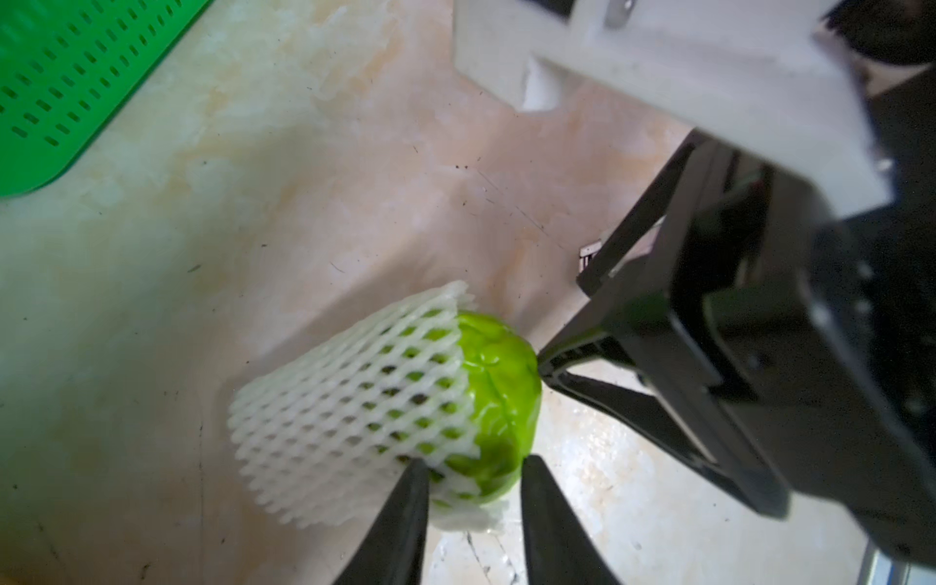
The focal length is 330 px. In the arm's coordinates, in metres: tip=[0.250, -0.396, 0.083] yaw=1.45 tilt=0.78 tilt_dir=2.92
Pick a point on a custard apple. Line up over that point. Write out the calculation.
Custard apple: at (498, 385)
Spot straight below the gripper: (470, 468)
Offset right in the picture: about 0.009 m
Offset up in the picture: about 0.023 m
Picture right, in the arm's axes = (cos(yaw), sin(yaw)) = (cos(1.45), sin(1.45)) = (0.121, 0.993)
Picture up, in the arm's axes = (-sin(yaw), cos(yaw)) = (-0.993, 0.121)
Move = offset right * picture right + offset up * picture up = 0.009 * (0.121, 0.993) + 0.023 * (-0.993, 0.121) = (-0.022, 0.012) m
Goal = tip + move = (0.250, -0.396) + (-0.022, 0.012) = (0.228, -0.384) m
Distance to move = sqrt((-0.022)^2 + 0.012^2) = 0.025 m
Lined up already (within 0.02 m)? 0.025 >= 0.02, so no
